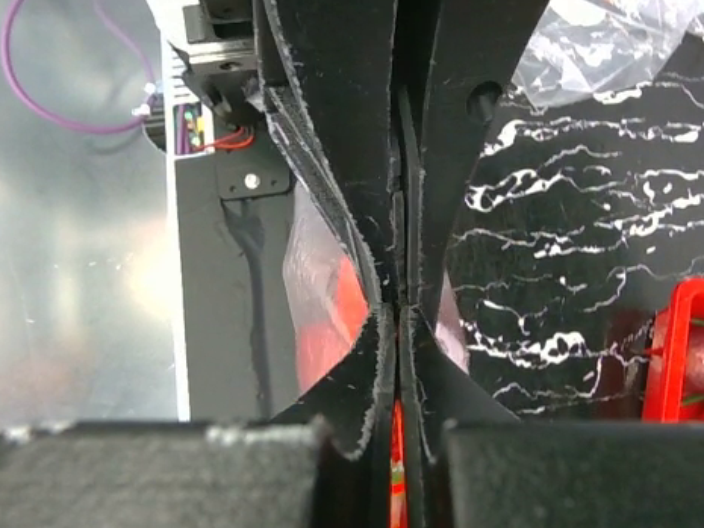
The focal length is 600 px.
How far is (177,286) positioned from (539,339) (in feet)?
1.116

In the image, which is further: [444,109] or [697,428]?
[444,109]

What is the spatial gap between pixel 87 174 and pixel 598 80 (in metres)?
0.530

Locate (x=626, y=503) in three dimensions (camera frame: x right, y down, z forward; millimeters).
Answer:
(15, 13, 31)

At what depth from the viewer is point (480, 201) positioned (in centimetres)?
57.6

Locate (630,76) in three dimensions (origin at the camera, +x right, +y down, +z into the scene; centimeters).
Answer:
(29.6, -20.0, 59.7)

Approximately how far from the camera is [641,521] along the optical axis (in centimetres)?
3.0

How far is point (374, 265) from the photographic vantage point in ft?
0.458

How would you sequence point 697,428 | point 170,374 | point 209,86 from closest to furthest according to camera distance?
point 697,428 < point 209,86 < point 170,374

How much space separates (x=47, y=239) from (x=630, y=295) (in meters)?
0.559

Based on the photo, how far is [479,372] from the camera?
21.19 inches

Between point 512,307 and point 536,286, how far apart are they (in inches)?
1.25

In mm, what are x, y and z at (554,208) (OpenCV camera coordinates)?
(201, -56, 571)

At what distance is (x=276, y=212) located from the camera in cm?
58.0

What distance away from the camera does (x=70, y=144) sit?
1.998 feet

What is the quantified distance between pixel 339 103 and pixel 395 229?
0.120 feet

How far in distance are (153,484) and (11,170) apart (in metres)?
0.665

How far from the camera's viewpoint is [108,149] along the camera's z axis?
0.606 metres

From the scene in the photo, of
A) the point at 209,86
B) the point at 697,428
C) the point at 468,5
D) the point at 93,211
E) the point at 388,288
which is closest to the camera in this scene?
the point at 697,428

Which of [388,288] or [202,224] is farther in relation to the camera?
[202,224]

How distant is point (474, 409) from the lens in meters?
0.082

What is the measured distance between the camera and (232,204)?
1.913 feet

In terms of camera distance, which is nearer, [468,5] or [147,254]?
[468,5]
